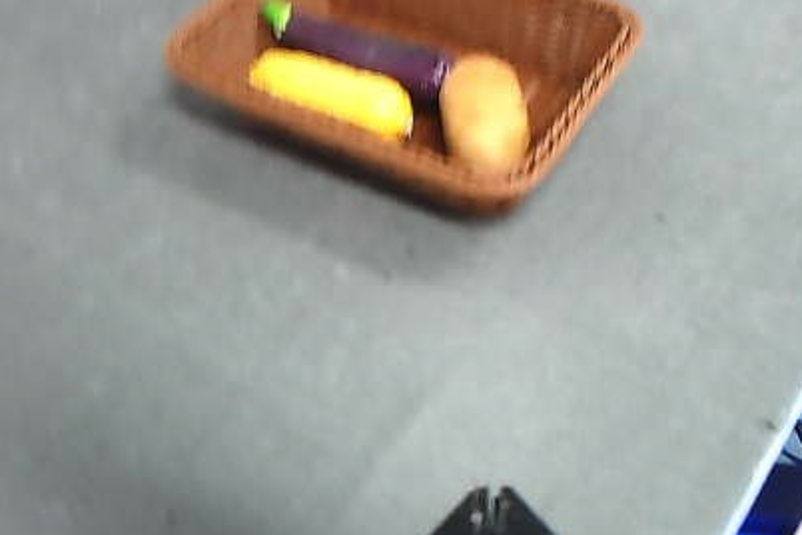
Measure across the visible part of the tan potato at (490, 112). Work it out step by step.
Real size ≈ 5.5 cm
Endpoints: (444, 121), (524, 107)
Size in the image = √((524 − 444)² + (121 − 107)²) = 81 px
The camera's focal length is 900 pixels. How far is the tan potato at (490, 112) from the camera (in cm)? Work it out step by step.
Distance from the camera = focal length × real size ÷ size in the image = 900 × 5.5 ÷ 81 = 61.1 cm
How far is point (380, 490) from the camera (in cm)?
49.0
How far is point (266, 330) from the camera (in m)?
0.554
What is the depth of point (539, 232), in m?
0.584
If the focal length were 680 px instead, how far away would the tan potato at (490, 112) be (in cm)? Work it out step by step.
Distance from the camera = focal length × real size ÷ size in the image = 680 × 5.5 ÷ 81 = 46.2 cm
